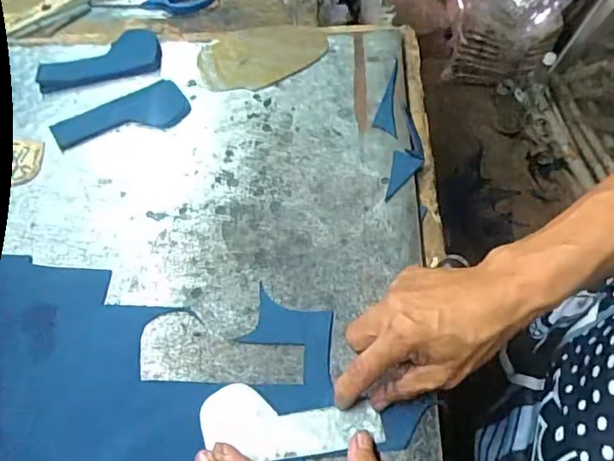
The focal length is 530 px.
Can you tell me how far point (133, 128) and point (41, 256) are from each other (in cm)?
16.4

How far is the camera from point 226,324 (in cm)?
44.8

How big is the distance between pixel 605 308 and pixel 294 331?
0.754ft

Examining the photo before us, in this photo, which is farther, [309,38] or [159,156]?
[309,38]

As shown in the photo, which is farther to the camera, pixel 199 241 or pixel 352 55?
pixel 352 55

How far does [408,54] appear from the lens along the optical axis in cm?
59.3

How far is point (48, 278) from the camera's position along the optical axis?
468 mm

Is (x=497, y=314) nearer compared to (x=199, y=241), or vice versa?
(x=497, y=314)

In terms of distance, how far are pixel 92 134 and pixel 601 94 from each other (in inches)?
64.64

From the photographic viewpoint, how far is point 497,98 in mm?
1763

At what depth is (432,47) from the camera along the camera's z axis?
2008mm

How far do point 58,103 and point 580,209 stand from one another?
525 millimetres

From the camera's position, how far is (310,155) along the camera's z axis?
1.752 feet

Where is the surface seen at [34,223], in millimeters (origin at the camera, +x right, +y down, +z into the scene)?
(-257, -7, 502)

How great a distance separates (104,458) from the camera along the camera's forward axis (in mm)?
401

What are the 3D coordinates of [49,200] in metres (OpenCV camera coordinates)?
(-0.251, -0.029, 0.516)

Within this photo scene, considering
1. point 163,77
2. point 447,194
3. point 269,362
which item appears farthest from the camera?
point 447,194

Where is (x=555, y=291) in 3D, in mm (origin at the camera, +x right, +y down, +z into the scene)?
(163, 40, 349)

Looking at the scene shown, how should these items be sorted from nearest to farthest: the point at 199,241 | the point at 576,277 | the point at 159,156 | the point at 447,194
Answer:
the point at 576,277 → the point at 199,241 → the point at 159,156 → the point at 447,194

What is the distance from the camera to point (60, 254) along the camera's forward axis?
484 millimetres

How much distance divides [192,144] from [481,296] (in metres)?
0.329

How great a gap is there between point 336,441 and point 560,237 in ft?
0.710

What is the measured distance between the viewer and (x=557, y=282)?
34.9cm
